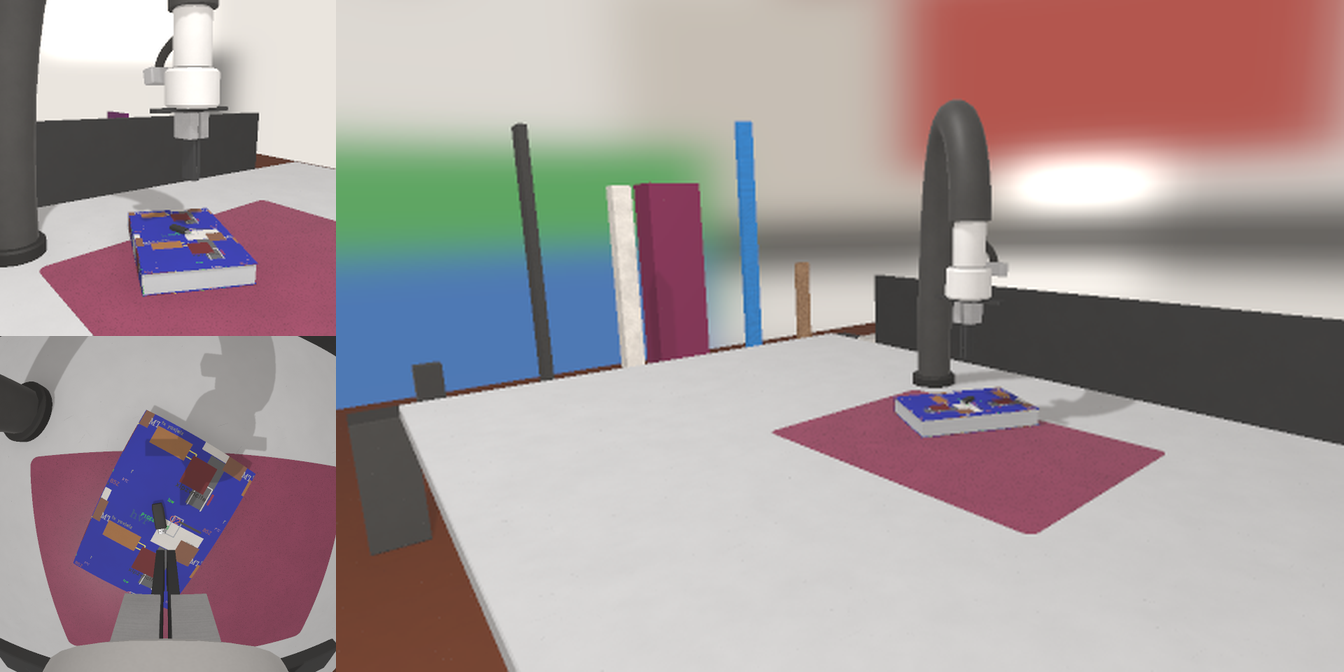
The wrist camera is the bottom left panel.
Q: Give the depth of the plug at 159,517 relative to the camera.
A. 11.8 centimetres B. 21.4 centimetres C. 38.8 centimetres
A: B.
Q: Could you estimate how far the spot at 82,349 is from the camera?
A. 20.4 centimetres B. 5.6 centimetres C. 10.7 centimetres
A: A.
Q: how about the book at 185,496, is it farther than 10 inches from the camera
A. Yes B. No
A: B.
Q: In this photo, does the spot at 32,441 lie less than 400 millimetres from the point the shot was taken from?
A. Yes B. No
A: A.
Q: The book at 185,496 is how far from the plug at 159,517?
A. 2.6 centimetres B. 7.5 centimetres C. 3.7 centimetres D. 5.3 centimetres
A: C.
